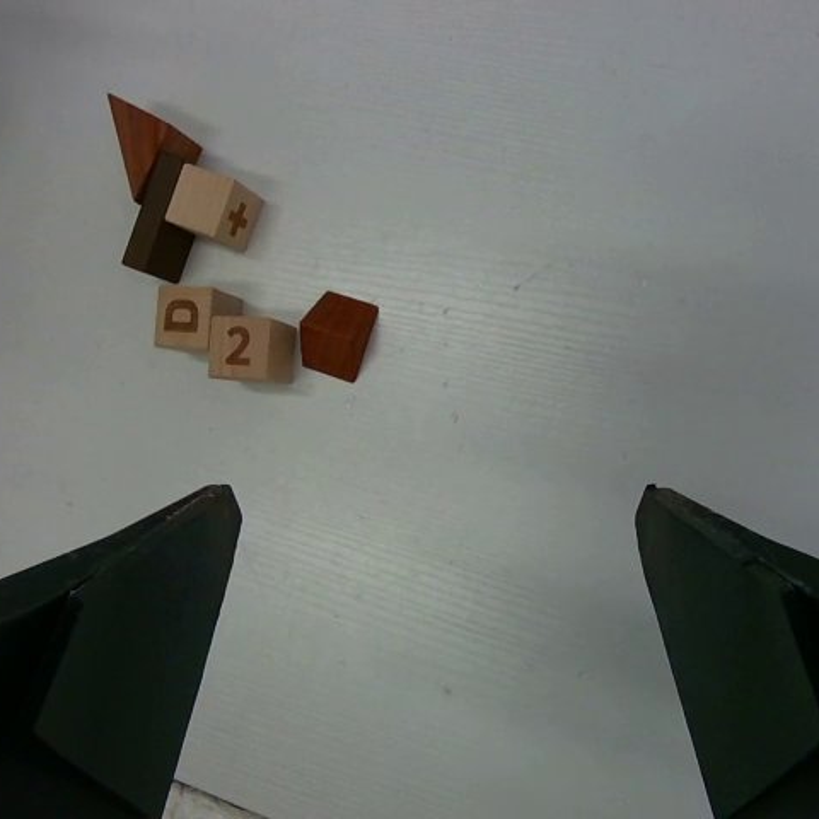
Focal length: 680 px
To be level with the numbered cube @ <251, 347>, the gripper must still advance 14.3 cm.
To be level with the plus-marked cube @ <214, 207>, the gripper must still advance 19.7 cm.
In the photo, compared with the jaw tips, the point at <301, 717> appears lower.
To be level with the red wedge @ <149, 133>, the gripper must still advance 23.2 cm.
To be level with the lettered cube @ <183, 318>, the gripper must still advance 15.9 cm.
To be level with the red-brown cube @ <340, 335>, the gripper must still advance 14.8 cm.
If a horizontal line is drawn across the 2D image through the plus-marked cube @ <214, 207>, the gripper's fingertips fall below it.
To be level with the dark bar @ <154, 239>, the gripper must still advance 19.2 cm.
